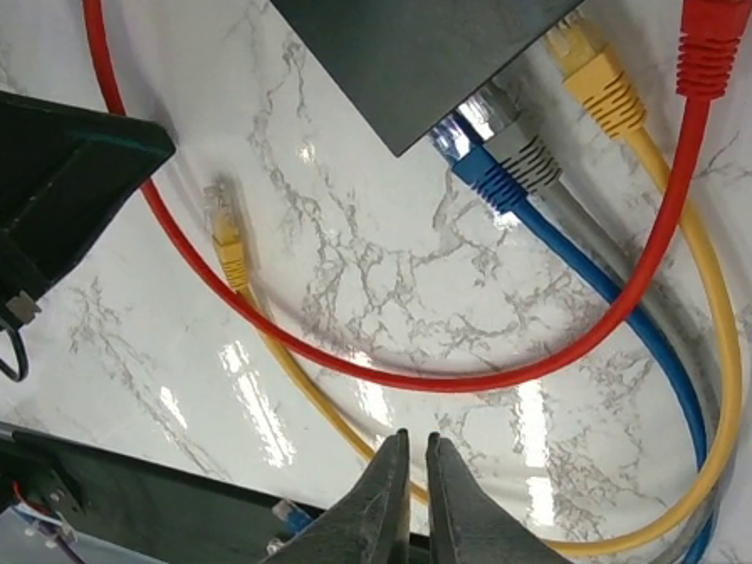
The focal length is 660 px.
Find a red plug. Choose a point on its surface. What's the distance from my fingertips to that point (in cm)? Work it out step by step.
Where the fingertips would meet: at (416, 452), depth ~ 14.9 cm
Red plug: at (717, 10), depth ~ 14.4 cm
Forward = object depth - fingertip depth = 14.4 - 14.9 = -0.5 cm
Right of the fingertips ~ 6.7 cm
Down from the fingertips ~ -9.9 cm
Distance = sqrt(forward**2 + right**2 + down**2) = sqrt((-0.5)**2 + 6.7**2 + (-9.9)**2) = 12.0 cm
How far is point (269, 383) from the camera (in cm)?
33.6
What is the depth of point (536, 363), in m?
0.248
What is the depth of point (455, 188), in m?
0.222
